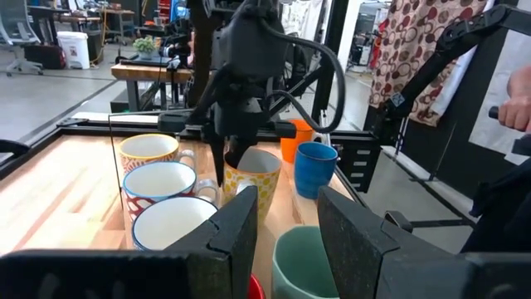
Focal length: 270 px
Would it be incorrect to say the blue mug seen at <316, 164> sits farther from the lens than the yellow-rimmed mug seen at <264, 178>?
no
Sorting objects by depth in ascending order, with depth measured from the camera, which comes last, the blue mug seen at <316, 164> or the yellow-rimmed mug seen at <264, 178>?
the blue mug
